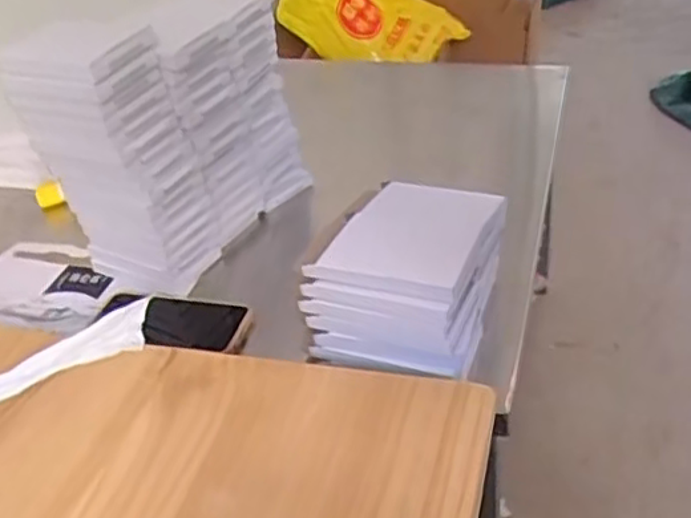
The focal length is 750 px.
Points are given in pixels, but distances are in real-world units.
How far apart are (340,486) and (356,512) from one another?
0.03 meters

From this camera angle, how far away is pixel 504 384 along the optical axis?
0.74 m

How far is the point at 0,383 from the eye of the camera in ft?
2.20

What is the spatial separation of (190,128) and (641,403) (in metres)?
0.90

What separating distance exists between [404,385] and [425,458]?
0.273ft

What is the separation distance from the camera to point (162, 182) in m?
0.79

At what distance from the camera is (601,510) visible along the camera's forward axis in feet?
3.67

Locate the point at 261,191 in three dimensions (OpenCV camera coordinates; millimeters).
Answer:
(-108, -87, 967)

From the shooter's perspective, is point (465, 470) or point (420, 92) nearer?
point (465, 470)

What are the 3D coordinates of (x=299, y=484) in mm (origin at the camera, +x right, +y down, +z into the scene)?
(-33, 164, 555)

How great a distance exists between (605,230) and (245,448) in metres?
1.18

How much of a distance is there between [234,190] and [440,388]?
1.357 feet

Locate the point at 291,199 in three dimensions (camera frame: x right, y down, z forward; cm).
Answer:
(-7.7, -8.5, 107.0)

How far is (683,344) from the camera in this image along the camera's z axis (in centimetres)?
134.7

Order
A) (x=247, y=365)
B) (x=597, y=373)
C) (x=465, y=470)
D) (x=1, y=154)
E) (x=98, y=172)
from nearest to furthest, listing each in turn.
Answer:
1. (x=465, y=470)
2. (x=247, y=365)
3. (x=98, y=172)
4. (x=1, y=154)
5. (x=597, y=373)

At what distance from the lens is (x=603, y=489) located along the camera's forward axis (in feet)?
3.78

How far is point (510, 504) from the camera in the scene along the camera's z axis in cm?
113.3

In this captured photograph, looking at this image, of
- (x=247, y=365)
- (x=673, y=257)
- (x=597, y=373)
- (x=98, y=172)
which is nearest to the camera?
(x=247, y=365)

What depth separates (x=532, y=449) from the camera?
4.023 ft

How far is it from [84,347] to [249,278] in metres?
0.29

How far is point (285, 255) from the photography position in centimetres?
99.7

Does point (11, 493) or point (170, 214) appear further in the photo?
point (170, 214)

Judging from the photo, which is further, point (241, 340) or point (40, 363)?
point (241, 340)
